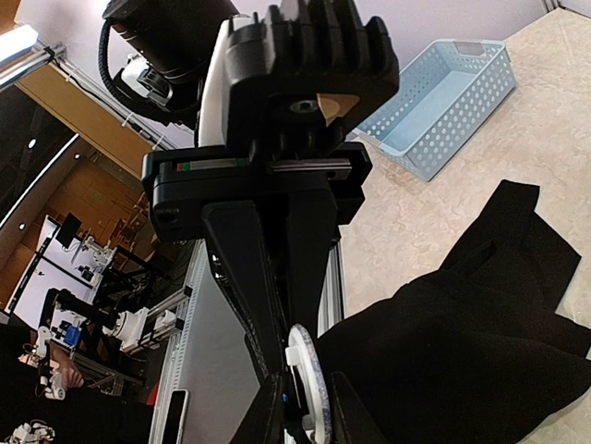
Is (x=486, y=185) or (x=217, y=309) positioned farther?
(x=217, y=309)

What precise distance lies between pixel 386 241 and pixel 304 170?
38.1 centimetres

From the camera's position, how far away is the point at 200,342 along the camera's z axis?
0.683 m

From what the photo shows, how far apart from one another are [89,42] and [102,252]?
2740 mm

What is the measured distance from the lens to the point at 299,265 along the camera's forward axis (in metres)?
0.112

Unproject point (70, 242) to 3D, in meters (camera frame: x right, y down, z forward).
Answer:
(-2.477, 0.217, 2.812)

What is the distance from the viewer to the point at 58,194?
3977 mm

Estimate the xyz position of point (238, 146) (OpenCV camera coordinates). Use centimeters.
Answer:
(-1.6, -2.1, 8.4)

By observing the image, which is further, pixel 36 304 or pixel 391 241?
pixel 36 304

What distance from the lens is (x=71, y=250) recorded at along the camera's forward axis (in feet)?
9.292

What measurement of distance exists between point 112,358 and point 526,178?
141.45 inches

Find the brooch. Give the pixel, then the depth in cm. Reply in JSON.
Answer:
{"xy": [309, 388], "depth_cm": 8.3}

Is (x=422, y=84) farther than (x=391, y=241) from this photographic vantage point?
Yes

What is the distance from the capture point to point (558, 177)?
1.017 ft

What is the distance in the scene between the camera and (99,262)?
112.98 inches

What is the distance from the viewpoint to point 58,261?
9.210ft

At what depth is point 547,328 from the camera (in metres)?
0.224

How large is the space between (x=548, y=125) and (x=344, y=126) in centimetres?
47.3
